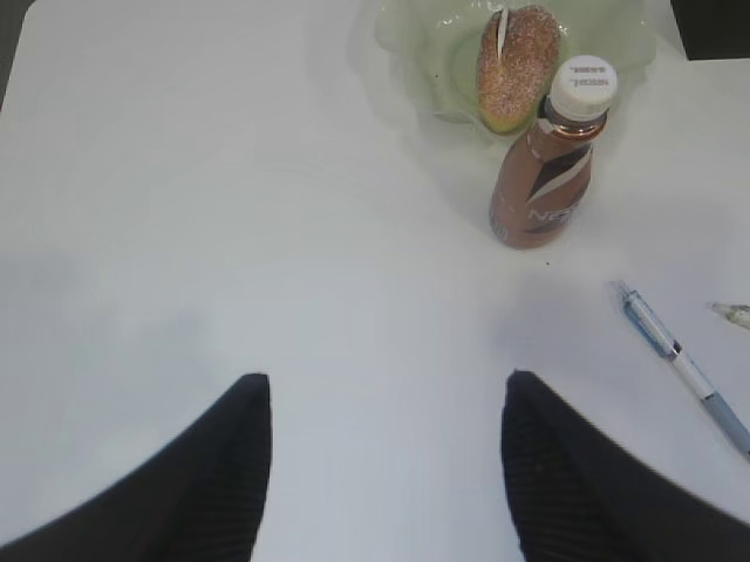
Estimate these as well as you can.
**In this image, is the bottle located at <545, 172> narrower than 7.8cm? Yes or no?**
yes

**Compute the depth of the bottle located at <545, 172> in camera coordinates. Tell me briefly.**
Estimated at 35cm.

